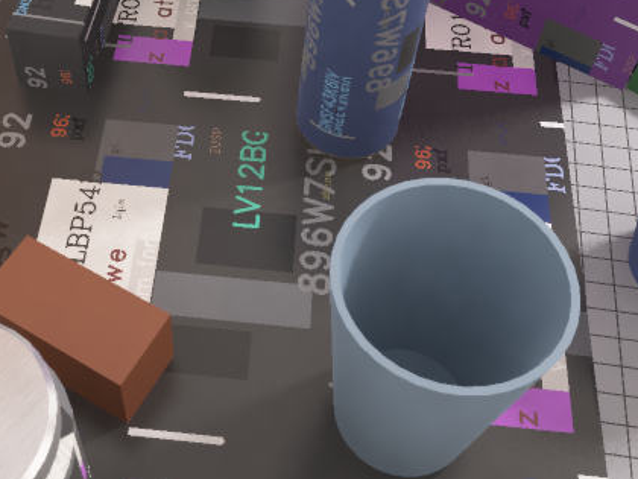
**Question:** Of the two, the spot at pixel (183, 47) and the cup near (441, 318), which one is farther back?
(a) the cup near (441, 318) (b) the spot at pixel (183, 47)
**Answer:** (b) the spot at pixel (183, 47)

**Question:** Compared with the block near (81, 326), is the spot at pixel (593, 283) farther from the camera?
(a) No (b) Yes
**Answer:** (b) Yes

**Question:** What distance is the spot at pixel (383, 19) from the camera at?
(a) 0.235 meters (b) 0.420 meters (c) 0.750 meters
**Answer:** (b) 0.420 meters

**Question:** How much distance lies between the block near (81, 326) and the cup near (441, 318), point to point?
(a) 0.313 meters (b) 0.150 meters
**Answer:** (b) 0.150 meters

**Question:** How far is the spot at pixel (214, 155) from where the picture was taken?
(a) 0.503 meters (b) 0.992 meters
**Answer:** (a) 0.503 meters

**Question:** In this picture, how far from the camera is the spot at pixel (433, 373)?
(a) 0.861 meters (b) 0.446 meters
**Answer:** (b) 0.446 meters

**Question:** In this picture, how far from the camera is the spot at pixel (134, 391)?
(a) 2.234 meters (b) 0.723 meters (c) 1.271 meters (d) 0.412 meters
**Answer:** (d) 0.412 meters

